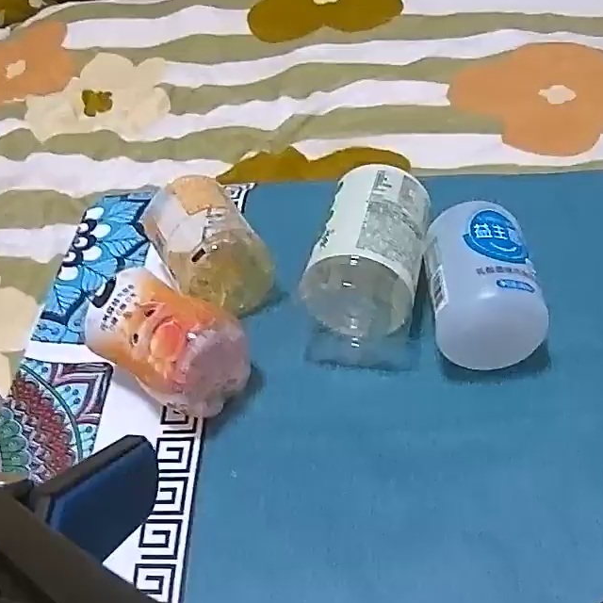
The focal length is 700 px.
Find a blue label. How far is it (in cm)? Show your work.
Location: (493, 234)
Edges: (468, 224), (527, 249)
Size in the image = sqrt((527 - 468)**2 + (249 - 224)**2) = 64 px
Actual size ~ 3.5 cm
Distance from the camera = focal length * actual size / size in the image = 700 * 3.5 / 64 = 38.3 cm
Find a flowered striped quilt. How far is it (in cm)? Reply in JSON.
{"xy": [1, 110], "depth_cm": 103.7}
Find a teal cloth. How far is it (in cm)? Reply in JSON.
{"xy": [435, 497], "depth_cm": 33.1}
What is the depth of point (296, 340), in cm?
40.8
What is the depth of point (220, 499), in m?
0.336
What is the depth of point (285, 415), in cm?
37.1
